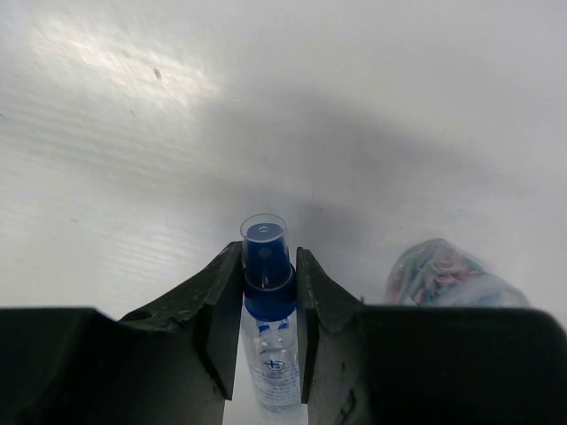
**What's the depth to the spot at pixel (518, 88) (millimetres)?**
Roughly 204 millimetres.

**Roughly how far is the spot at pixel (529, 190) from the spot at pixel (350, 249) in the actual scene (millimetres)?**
Roughly 124 millimetres.

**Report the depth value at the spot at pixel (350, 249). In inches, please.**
Roughly 8 inches.

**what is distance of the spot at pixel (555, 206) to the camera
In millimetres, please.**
Roughly 230 millimetres.

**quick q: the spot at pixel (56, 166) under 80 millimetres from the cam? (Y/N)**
N.

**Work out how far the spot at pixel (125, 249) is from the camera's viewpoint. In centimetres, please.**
Roughly 19 centimetres.

